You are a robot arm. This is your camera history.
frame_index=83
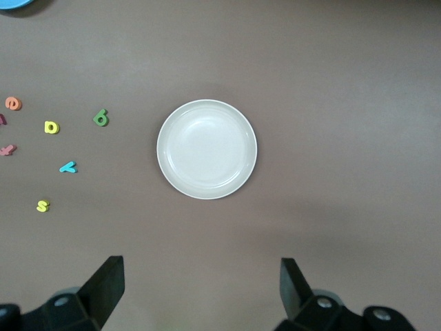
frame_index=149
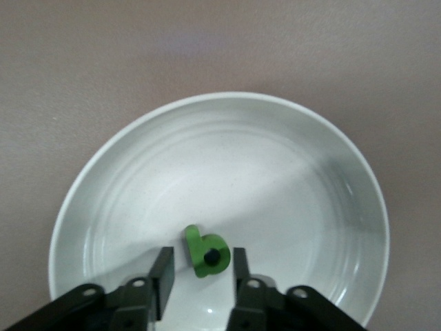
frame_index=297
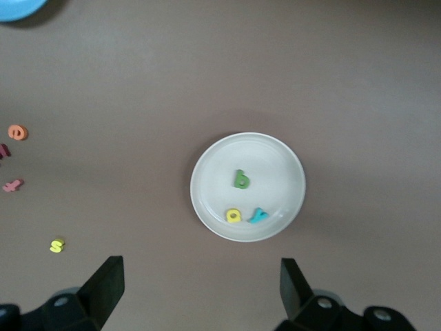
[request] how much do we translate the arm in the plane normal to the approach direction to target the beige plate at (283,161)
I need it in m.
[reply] Right 0.120 m, up 0.033 m
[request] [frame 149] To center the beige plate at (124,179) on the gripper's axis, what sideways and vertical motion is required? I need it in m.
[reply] Left 0.045 m, up 0.053 m
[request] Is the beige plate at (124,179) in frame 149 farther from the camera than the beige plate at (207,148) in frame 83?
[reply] No
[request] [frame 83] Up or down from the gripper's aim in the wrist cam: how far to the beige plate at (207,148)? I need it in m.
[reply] Up 0.051 m
